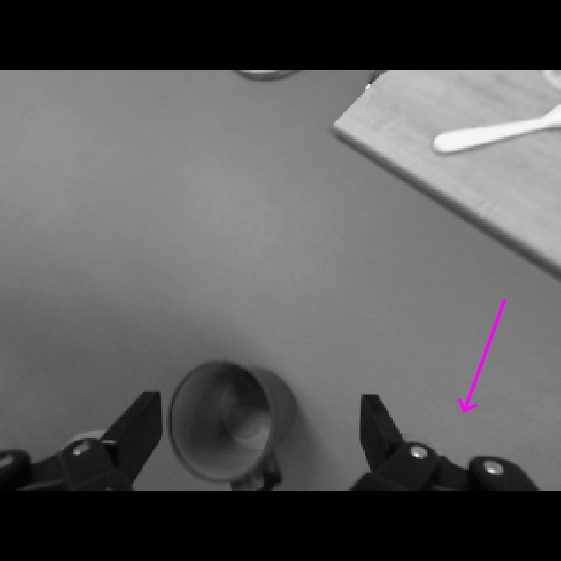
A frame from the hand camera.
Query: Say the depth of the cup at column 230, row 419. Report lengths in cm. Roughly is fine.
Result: 33 centimeters
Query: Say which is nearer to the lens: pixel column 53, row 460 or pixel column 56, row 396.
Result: pixel column 53, row 460
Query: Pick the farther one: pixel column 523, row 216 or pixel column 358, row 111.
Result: pixel column 358, row 111
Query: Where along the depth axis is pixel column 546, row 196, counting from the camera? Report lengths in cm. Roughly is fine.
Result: 32 centimeters
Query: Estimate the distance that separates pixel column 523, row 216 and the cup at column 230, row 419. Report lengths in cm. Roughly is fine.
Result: 34 centimeters
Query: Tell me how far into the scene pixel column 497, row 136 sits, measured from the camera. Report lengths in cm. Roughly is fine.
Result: 34 centimeters
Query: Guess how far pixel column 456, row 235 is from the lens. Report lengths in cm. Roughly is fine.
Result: 33 centimeters
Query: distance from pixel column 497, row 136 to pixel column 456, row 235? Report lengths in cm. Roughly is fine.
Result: 11 centimeters
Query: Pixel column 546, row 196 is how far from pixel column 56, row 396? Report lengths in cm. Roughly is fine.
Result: 55 centimeters
